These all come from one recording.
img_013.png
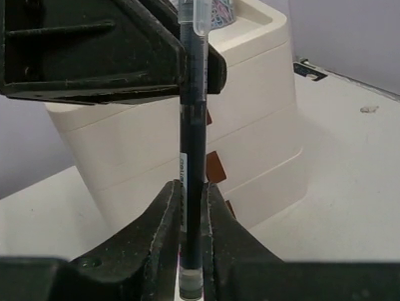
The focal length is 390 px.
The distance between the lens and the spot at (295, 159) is 0.509 m.
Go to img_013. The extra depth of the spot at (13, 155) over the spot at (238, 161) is 0.284 m.
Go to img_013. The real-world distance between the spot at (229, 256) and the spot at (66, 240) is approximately 0.566 m.
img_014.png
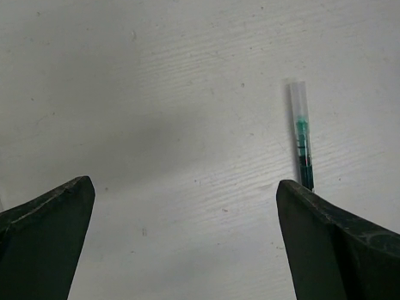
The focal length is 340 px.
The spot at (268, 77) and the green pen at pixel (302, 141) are 0.056 m apart.
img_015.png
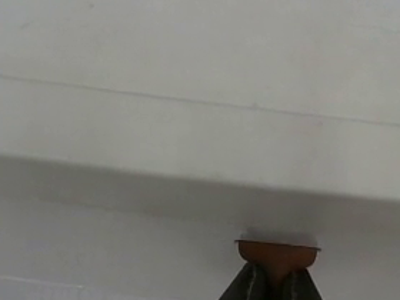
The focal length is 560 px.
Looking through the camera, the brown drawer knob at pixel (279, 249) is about 0.130 m away.
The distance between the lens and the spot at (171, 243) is 0.141 m.
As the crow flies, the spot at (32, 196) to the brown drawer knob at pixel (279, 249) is 0.055 m.
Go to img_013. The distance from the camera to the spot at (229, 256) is 0.080 m.
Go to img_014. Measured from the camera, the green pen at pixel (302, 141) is 0.265 m away.
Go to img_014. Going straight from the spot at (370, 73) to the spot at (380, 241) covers 0.223 m.
